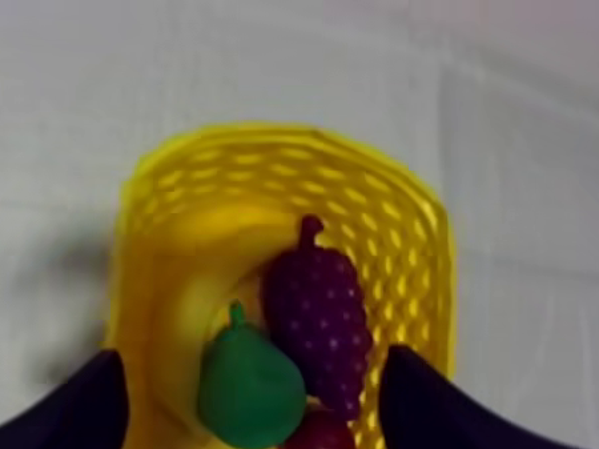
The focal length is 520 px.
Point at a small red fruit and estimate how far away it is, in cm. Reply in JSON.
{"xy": [321, 445], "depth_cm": 26.5}
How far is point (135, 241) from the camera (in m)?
0.26
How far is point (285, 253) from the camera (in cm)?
32.9
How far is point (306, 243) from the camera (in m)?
0.33
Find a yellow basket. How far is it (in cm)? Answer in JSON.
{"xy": [278, 139], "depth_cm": 26.4}
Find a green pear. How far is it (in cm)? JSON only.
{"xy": [249, 395], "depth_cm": 26.3}
